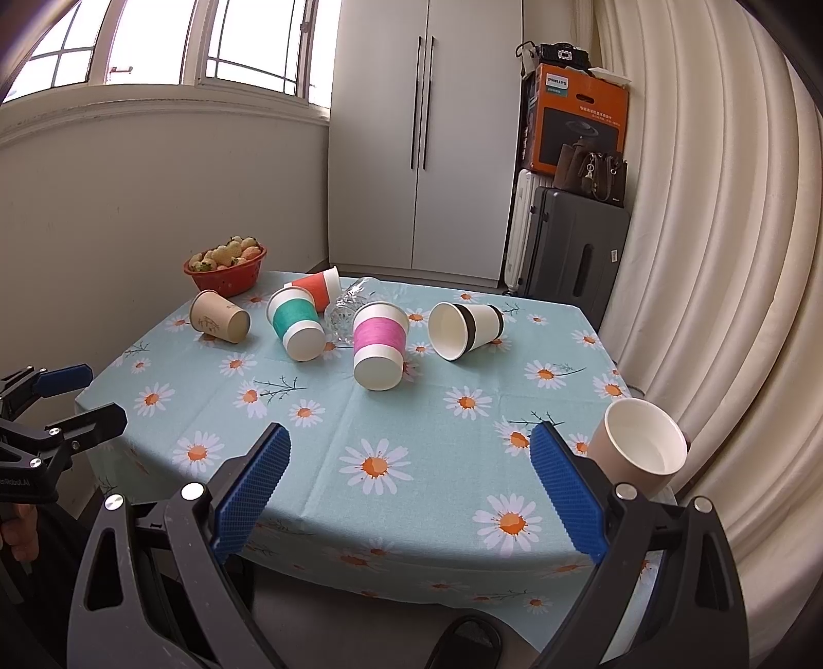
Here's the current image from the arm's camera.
(1) If something is placed just right of the white cup at [458, 328] in the picture, is it on the side of the white cup at [458, 328] that faces the beige cup at [212, 314]?
Solution: No.
(2) If the picture were reflected across its vertical centre line, is the white cup at [458, 328] then to the left or right of the beige cup at [212, 314]?
Solution: Left.
